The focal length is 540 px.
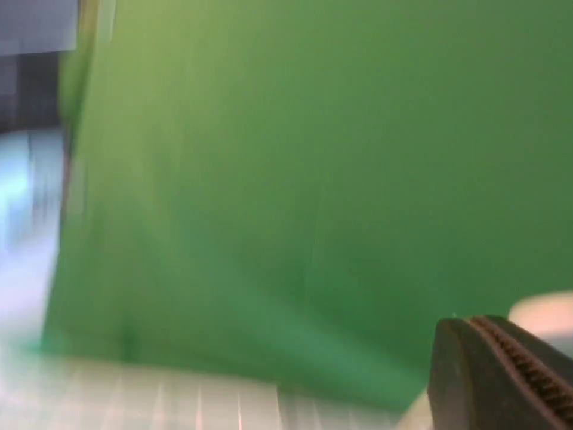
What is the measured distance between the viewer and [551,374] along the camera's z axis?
9.6 centimetres

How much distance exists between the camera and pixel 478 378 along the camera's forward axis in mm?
95

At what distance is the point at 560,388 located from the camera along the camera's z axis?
9.2 cm

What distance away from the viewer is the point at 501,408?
8.8cm

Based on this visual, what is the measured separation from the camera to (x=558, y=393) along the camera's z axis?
0.092 metres
